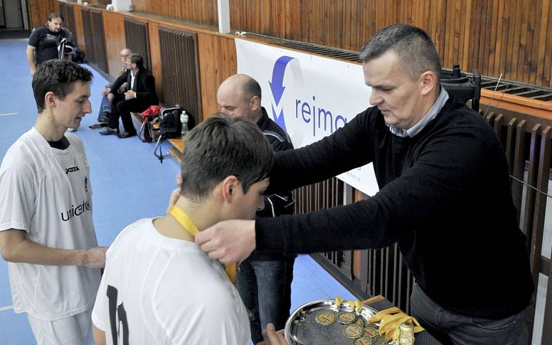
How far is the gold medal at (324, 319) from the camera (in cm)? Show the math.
Endpoints: (314, 318), (336, 318)
Actual span ≈ 8.8 cm
Span in the image = 336 − 314 = 22 px
Focal length ≈ 540 px
Distance = focal length × actual span ÷ span in the image = 540 × 8.8 ÷ 22 = 216.0 cm
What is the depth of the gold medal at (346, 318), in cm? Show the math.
Endpoints: (337, 318), (356, 318)
Actual span ≈ 7.9 cm
Span in the image = 356 − 337 = 19 px
Distance = focal length × actual span ÷ span in the image = 540 × 7.9 ÷ 19 = 224.5 cm
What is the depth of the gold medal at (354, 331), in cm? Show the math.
Endpoints: (343, 331), (362, 331)
Actual span ≈ 7.8 cm
Span in the image = 362 − 343 = 19 px
Distance = focal length × actual span ÷ span in the image = 540 × 7.8 ÷ 19 = 221.7 cm
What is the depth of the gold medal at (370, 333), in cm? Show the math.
Endpoints: (363, 331), (379, 334)
Actual span ≈ 6.2 cm
Span in the image = √((379 − 363)² + (334 − 331)²) = 16 px
Distance = focal length × actual span ÷ span in the image = 540 × 6.2 ÷ 16 = 209.2 cm
